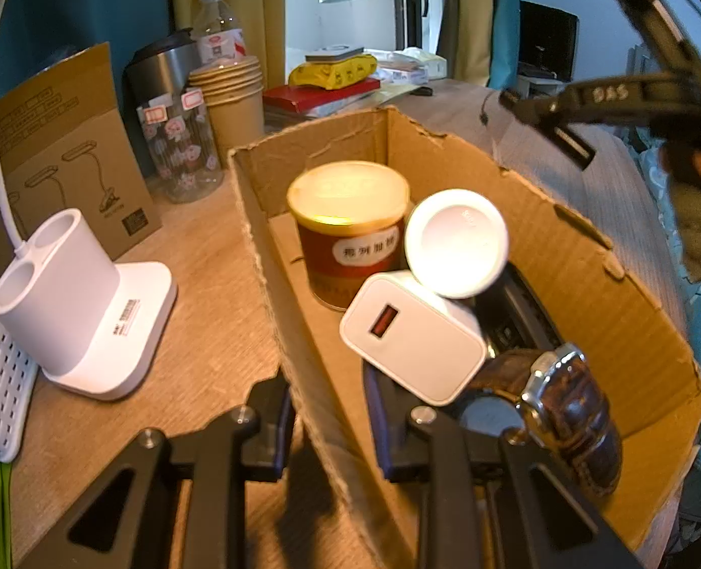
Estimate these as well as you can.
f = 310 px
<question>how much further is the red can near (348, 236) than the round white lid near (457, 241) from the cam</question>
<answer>2.3 cm.</answer>
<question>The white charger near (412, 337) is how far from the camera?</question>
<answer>9.6 cm.</answer>
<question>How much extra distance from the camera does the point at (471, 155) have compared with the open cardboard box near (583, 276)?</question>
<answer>4.5 cm.</answer>
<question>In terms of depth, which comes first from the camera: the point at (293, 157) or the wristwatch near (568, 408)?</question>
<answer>The wristwatch near (568, 408).</answer>
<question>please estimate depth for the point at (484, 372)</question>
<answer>9.5 cm.</answer>
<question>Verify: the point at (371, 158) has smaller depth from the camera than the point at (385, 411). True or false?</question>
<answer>False.</answer>
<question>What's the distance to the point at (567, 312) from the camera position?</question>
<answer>12.2 cm.</answer>
